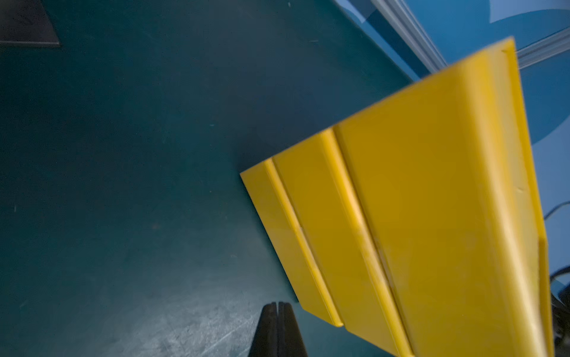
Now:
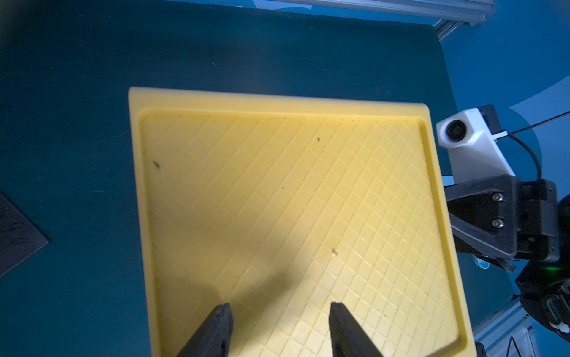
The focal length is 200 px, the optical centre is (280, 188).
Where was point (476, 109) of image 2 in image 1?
moved
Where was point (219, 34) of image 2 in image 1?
out of view
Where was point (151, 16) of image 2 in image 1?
out of view
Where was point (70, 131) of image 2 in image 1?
out of view
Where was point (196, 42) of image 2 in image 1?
out of view
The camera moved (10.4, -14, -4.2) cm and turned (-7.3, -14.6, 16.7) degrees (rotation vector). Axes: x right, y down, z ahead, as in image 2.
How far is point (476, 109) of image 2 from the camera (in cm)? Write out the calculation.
In image 1: it moved, so can't triangulate
Depth ≈ 19.3 cm
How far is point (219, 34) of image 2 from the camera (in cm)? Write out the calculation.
In image 1: out of view, so can't triangulate
Depth ≈ 33.7 cm
